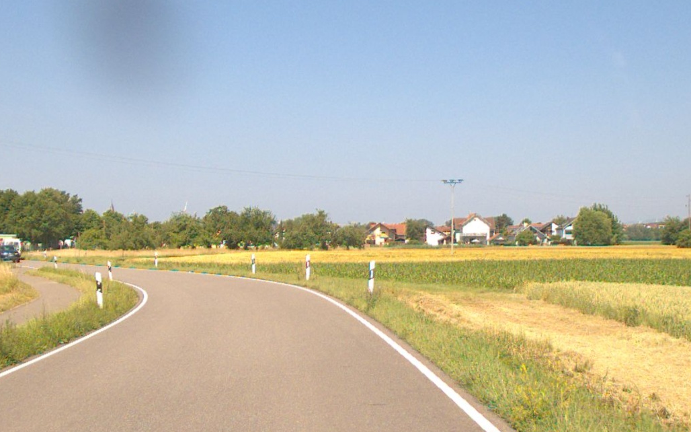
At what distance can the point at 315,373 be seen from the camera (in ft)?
41.8

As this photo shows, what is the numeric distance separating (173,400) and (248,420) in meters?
1.74

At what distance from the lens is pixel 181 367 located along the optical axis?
46.2ft

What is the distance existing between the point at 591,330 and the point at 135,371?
16303mm

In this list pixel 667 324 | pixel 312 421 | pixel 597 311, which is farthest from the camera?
pixel 597 311

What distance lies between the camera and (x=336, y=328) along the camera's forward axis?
19591 millimetres

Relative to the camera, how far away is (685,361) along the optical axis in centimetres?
1980

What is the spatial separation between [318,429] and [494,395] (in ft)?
6.57

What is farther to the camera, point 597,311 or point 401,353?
point 597,311

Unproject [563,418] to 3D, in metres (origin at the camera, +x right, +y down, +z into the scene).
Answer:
(1.67, 1.47, 8.28)

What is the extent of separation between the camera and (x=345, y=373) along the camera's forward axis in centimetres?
1279

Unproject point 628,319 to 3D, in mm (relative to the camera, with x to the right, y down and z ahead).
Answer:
(7657, 2678, 29401)

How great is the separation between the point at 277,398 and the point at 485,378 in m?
2.17

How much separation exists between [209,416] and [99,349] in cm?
825

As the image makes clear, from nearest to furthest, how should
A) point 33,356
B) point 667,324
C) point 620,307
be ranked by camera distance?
point 33,356
point 667,324
point 620,307

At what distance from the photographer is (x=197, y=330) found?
20.9 meters

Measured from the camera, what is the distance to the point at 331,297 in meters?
30.2

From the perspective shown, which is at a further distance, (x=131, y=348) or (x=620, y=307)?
(x=620, y=307)

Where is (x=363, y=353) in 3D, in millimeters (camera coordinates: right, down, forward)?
(258, 1828, 15126)

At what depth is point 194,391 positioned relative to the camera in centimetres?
1153

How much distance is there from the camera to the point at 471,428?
879cm

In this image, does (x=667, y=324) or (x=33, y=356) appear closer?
(x=33, y=356)

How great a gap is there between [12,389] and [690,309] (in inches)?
739
